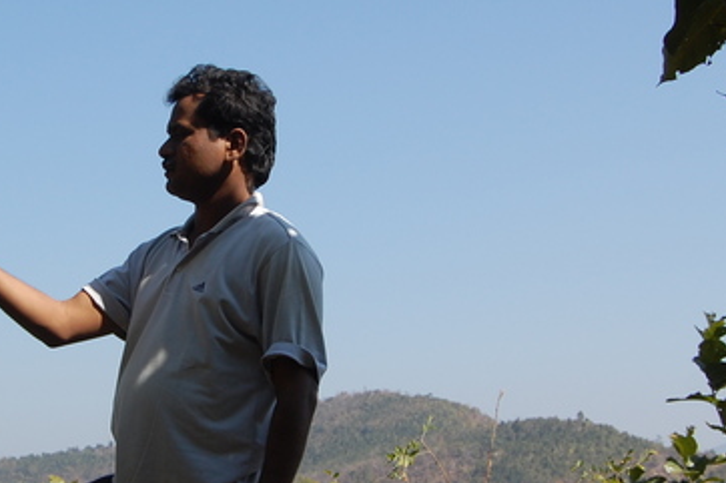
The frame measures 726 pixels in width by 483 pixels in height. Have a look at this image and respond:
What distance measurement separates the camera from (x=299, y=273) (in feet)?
9.08

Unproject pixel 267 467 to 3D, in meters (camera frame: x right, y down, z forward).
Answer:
(-0.20, 0.46, 2.62)

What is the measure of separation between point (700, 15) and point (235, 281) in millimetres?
1501

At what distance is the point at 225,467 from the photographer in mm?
2685

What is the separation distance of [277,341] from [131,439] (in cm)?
40

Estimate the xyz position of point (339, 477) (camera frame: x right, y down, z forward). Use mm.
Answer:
(-86, 837, 4545)

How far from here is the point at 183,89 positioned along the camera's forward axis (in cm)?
310

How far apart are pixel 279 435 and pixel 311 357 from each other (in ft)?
0.58

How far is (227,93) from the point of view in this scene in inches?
121

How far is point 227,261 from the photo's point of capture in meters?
2.84

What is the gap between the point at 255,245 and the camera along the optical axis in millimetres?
2834

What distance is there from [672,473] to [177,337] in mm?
1873

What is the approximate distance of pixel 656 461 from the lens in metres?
4.47

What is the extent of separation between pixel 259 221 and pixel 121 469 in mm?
635

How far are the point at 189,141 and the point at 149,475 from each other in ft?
2.67

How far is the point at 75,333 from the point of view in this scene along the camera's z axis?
3.16 meters

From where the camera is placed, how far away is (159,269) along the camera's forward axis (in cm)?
309

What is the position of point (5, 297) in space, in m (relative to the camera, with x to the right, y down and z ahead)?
(-0.89, 0.14, 3.11)
